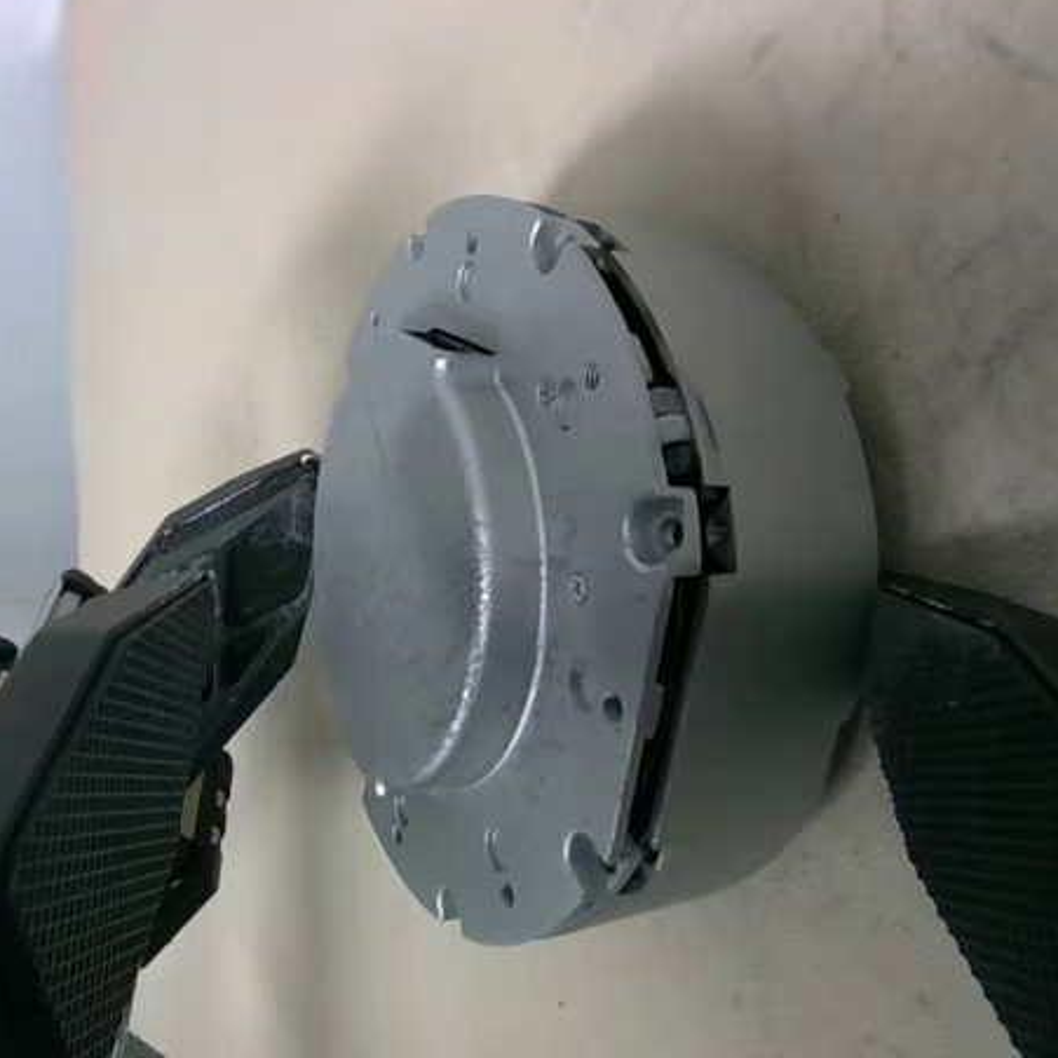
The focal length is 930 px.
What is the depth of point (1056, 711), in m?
0.07
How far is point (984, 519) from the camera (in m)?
0.09
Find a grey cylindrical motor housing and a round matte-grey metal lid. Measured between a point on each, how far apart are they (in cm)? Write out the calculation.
Grey cylindrical motor housing: at (744, 521), depth ≈ 7.8 cm
Round matte-grey metal lid: at (486, 552), depth ≈ 9.1 cm
Gap in the image plane ≈ 2.1 cm
Depth gap = 9.1 - 7.8 = 1.3 cm
Distance = sqrt(gap in the image plane^2 + depth gap^2) = sqrt(2.1^2 + 1.3^2) = 2.5 cm
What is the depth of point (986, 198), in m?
0.09
